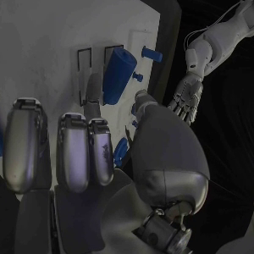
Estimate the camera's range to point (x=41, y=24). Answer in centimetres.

6.3 centimetres

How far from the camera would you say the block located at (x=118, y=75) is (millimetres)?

134 millimetres

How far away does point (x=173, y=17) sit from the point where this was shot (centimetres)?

36.3 centimetres

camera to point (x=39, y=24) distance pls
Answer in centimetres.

6.2 centimetres

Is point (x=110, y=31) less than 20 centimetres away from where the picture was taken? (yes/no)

yes

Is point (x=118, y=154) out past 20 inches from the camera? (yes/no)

no

